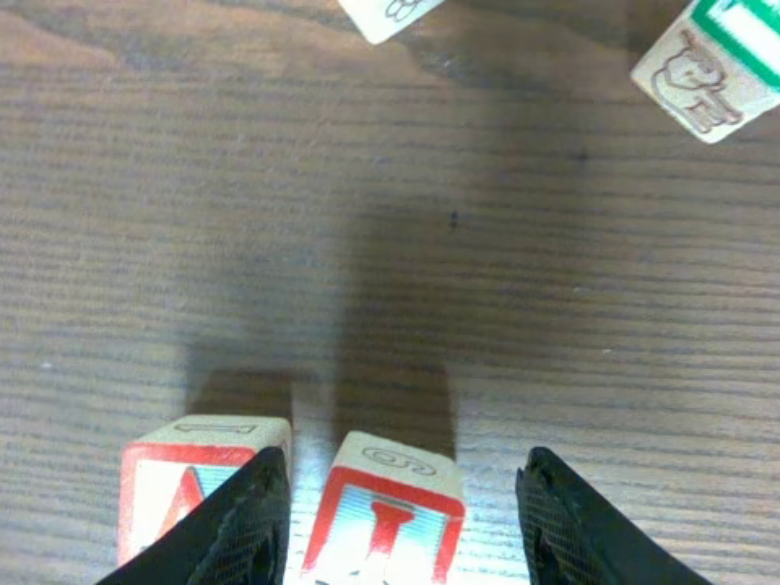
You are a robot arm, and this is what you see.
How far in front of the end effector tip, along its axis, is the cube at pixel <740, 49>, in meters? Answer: 0.051 m.
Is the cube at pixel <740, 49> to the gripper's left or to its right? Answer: Right.
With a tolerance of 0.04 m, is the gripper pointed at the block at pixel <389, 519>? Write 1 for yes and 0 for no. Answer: 1
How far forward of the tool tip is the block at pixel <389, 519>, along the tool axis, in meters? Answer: 0.007 m.
